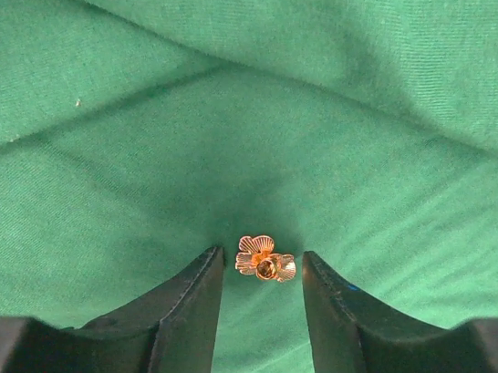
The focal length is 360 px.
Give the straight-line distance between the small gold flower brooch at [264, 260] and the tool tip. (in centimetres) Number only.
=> 0.2
